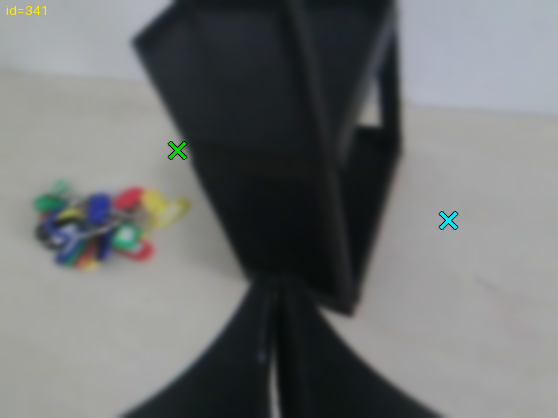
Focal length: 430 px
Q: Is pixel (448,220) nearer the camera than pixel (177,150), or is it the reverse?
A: pixel (448,220)
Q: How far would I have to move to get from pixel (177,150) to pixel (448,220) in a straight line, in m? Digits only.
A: 0.356
